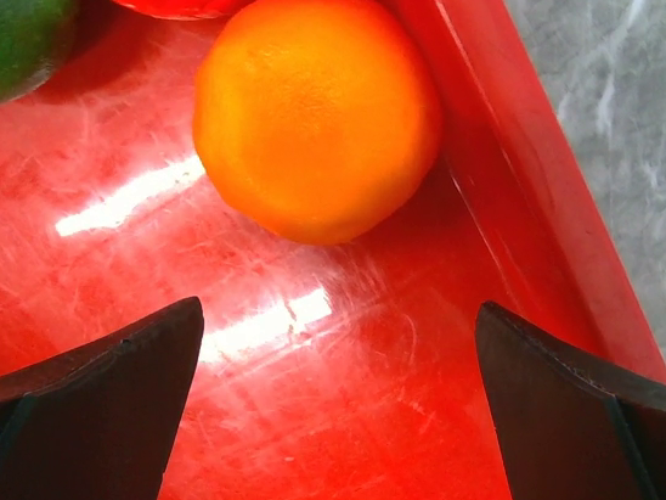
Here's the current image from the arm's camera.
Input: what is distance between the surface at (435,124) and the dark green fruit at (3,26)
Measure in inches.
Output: 4.8 inches
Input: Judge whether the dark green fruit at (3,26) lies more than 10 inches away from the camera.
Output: no
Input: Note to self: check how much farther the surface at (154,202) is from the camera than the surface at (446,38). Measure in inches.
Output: 3.4 inches
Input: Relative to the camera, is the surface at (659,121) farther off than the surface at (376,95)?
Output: yes
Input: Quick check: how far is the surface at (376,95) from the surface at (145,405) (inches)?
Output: 3.7 inches
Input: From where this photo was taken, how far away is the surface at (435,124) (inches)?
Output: 5.2 inches
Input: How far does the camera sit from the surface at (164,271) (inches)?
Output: 8.0 inches
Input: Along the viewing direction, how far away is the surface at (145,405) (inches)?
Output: 4.5 inches
